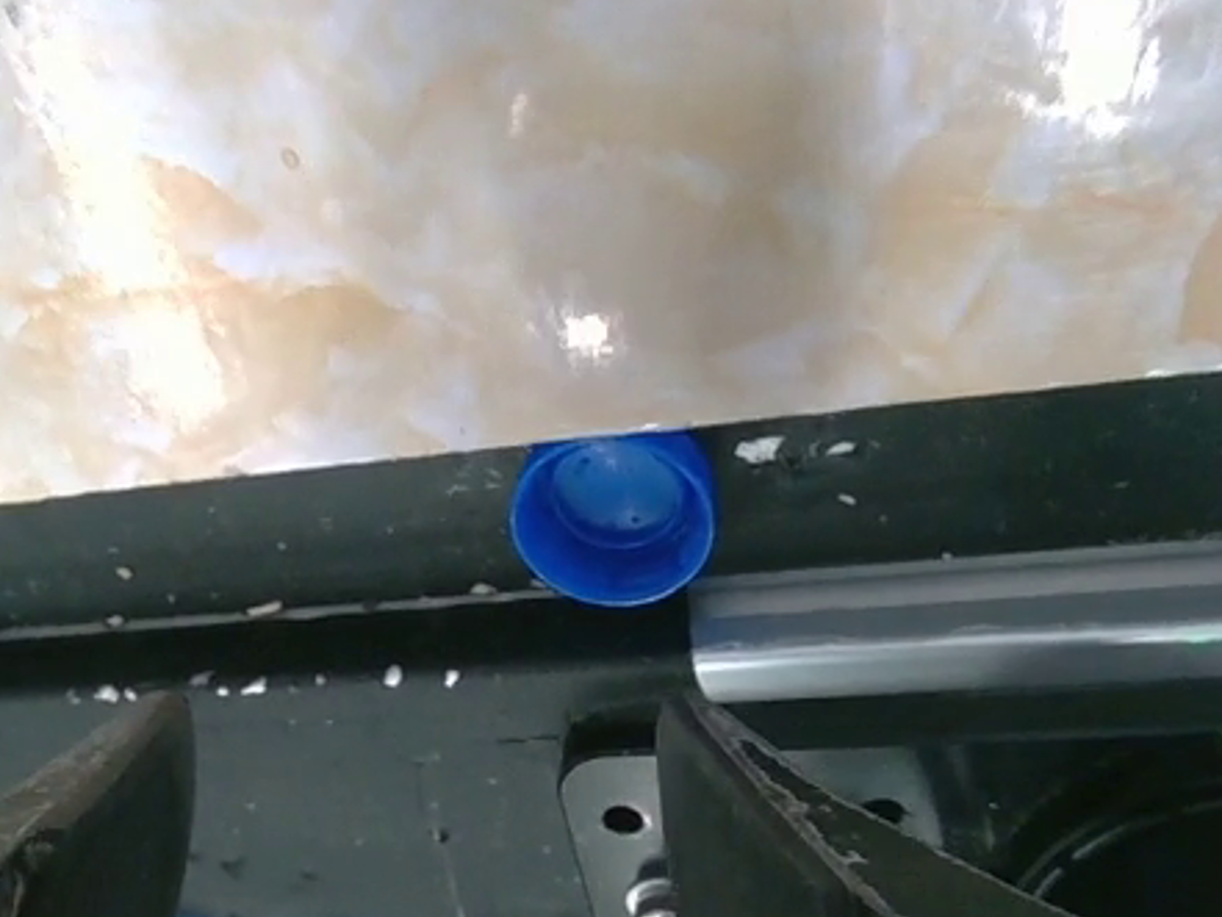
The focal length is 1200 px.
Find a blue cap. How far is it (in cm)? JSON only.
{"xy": [616, 516], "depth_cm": 18.7}
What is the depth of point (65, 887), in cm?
9.4
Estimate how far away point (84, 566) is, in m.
0.219
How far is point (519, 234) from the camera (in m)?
0.152
